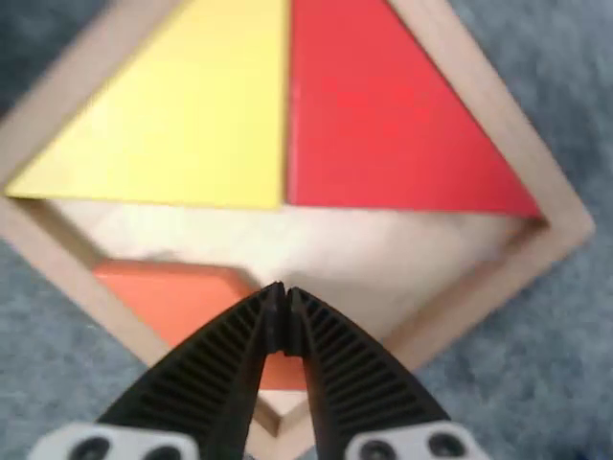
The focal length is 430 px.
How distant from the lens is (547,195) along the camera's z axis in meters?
0.119

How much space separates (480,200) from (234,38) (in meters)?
0.077

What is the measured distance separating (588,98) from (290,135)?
0.273 feet

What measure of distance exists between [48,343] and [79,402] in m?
0.022

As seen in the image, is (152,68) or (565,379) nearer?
(152,68)

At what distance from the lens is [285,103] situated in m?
0.110

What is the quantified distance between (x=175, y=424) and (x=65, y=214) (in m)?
0.072

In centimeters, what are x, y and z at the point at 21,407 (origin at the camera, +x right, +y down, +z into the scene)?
(-8.9, 5.8, 13.8)

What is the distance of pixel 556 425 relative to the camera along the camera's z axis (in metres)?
0.151

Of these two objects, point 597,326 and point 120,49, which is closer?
point 120,49

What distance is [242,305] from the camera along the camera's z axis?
0.364 ft

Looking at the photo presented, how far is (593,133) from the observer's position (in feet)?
0.404

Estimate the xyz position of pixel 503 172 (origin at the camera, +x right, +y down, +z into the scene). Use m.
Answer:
(0.054, -0.014, 0.118)

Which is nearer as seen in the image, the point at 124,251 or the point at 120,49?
the point at 120,49

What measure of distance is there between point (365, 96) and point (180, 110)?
4.7 cm

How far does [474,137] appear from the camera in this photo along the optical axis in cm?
11.5

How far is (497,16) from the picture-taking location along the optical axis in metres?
0.114

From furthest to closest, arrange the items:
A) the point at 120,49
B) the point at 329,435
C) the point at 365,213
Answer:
the point at 365,213 > the point at 120,49 > the point at 329,435

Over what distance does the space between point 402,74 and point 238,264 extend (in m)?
0.069

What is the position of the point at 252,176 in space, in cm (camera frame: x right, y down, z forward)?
(-1.3, -1.2, 11.3)

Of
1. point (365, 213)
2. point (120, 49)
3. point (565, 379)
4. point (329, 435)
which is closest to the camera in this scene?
point (329, 435)

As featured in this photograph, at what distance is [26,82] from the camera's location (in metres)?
0.111

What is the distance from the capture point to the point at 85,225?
0.402 ft
